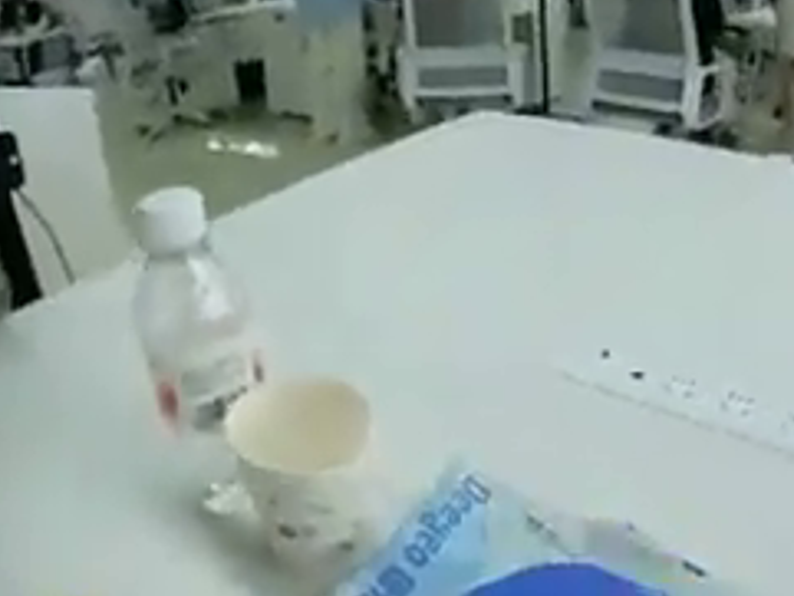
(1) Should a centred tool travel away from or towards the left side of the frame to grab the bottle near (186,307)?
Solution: towards
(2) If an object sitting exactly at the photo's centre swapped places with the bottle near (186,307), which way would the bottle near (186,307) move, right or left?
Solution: right
